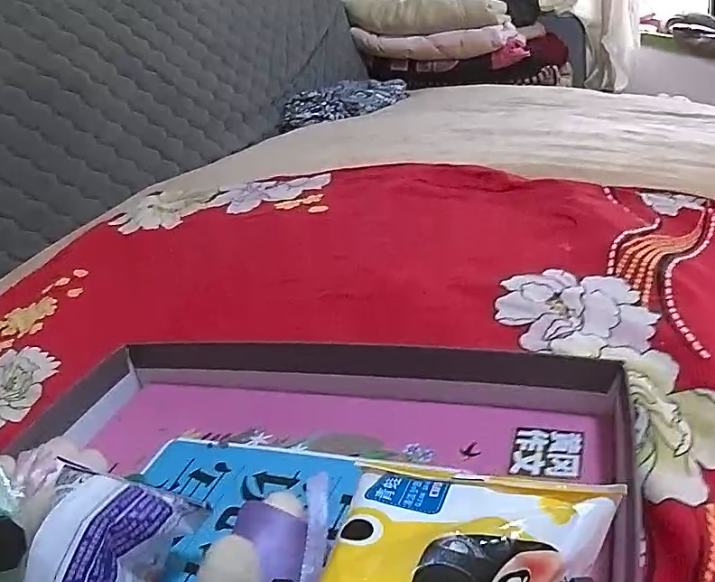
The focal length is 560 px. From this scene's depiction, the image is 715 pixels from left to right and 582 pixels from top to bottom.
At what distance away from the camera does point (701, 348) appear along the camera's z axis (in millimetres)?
263

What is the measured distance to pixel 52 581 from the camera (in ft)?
0.483

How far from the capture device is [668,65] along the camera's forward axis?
2197 mm

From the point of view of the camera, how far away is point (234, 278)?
1.484 feet

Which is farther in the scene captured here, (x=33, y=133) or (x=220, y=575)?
(x=33, y=133)

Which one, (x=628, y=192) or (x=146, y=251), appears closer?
(x=628, y=192)

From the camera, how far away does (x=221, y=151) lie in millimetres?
1133

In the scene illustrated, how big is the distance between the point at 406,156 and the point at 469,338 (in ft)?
1.700

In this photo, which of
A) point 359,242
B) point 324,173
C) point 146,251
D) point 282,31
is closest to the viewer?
point 359,242

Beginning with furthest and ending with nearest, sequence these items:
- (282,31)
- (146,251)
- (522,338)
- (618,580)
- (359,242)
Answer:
(282,31), (146,251), (359,242), (522,338), (618,580)

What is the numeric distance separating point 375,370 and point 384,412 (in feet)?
0.075

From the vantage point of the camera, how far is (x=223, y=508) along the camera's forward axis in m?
0.225

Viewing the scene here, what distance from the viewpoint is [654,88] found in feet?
7.383

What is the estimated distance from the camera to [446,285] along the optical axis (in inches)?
14.76

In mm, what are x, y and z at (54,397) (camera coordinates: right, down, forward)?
(-213, 59, 343)

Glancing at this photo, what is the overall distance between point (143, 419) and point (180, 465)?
0.061 metres

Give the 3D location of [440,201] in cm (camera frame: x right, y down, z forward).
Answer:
(7.4, -8.5, 51.4)

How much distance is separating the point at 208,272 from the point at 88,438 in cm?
20.2

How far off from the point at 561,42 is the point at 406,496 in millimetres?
2457

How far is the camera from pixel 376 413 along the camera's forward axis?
0.272 m

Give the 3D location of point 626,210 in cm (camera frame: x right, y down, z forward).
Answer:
(23.2, -8.3, 45.1)

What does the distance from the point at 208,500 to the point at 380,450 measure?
0.083m

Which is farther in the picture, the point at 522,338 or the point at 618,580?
the point at 522,338
